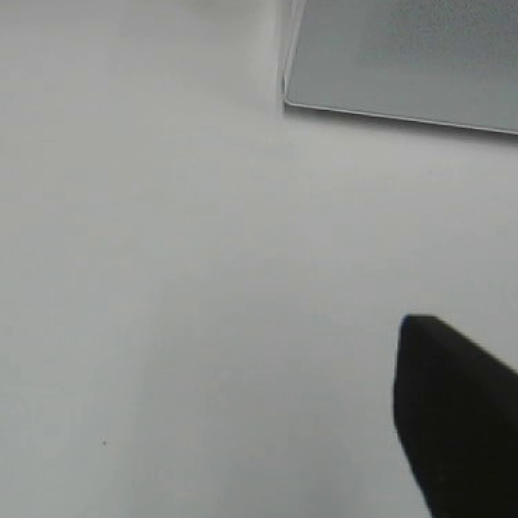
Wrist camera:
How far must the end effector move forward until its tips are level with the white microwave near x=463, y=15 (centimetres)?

35.6 centimetres.

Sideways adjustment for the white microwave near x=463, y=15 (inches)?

7.0 inches to the right.

